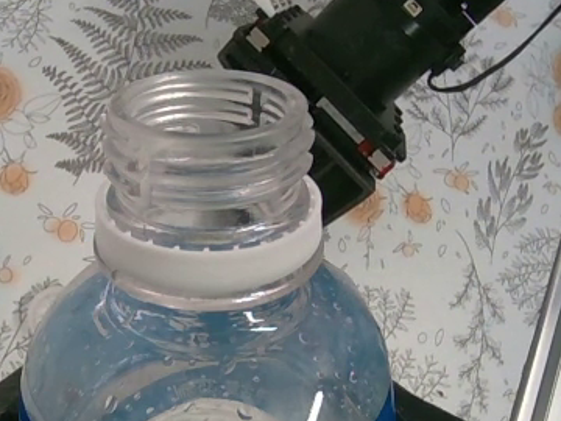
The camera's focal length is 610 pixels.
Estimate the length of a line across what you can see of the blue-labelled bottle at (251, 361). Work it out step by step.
Real span ≈ 6.5 cm
Edge pixels: (27, 361), (387, 361)
Span in pixels = 387 - 27 = 360 px
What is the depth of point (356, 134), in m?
0.283
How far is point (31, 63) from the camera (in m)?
0.374
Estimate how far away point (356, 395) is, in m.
0.100
